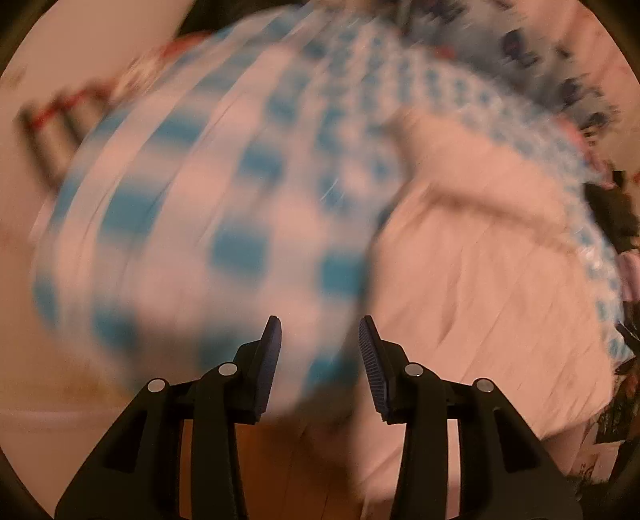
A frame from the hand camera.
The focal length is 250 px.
Input: Compute the depth of the surface at x=199, y=329 in camera coordinates. No need to be exact. Write numbers in words.
Output: Sixteen centimetres.
Input: Need depth of the surface at x=173, y=257 from the camera. No need to be exact. Write numbers in words.
Output: Sixteen centimetres.
Input: How far into the scene is the surface at x=116, y=283, counting from the camera? No need to be exact. Write numbers in words.
Output: Thirteen centimetres.
Input: Distance of the surface at x=379, y=120 from the lens? No need to be exact. Write numbers in words.
Output: Forty-one centimetres.
Input: The surface at x=261, y=151 vs the surface at x=135, y=357: is the first one nearer the camera? Reply YES or NO.
Output: NO.
